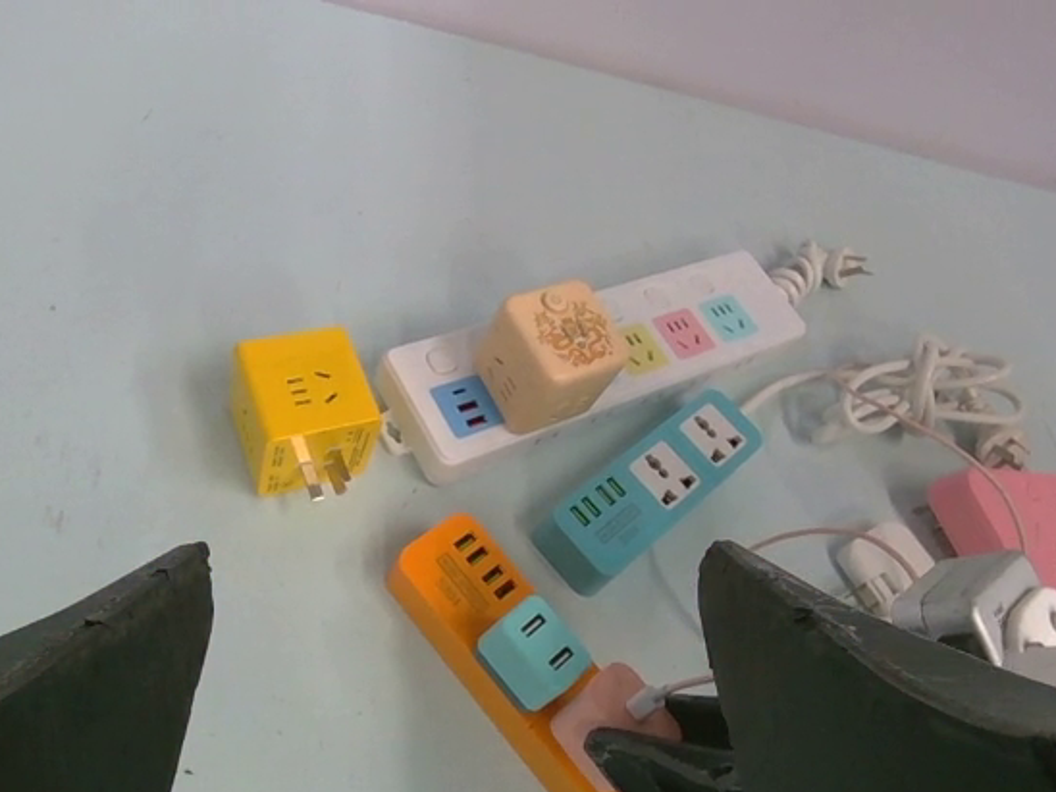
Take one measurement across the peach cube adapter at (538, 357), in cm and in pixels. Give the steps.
Actual size ≈ 7.5 cm
Endpoints: (486, 385), (613, 320)
Size in the image = sqrt((613 - 486)^2 + (385 - 320)^2) = 143 px
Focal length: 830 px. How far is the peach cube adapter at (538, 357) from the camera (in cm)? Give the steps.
Distance from the camera = focal length * actual size / size in the image = 830 * 7.5 / 143 = 43.5 cm
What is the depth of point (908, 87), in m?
0.735
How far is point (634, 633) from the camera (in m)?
0.453
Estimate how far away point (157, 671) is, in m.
0.121
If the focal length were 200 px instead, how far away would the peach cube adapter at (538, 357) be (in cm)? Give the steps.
Distance from the camera = focal length * actual size / size in the image = 200 * 7.5 / 143 = 10.5 cm
